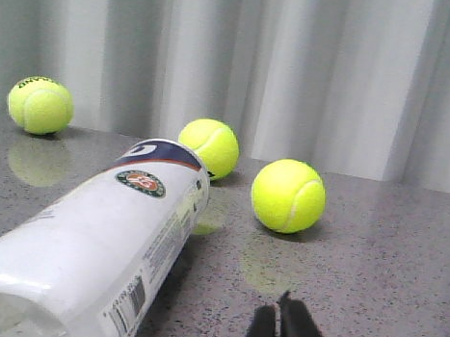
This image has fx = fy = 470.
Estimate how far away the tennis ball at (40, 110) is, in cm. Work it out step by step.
Actual size ≈ 6.6 cm
Endpoints: (40, 76), (40, 134)
Apparent size = 134 - 76 = 58 px
Depth = focal length · actual size / apparent size = 470 · 6.6 / 58 = 53.5 cm
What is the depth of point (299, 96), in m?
0.636
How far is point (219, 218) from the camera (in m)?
0.442
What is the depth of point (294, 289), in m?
0.345
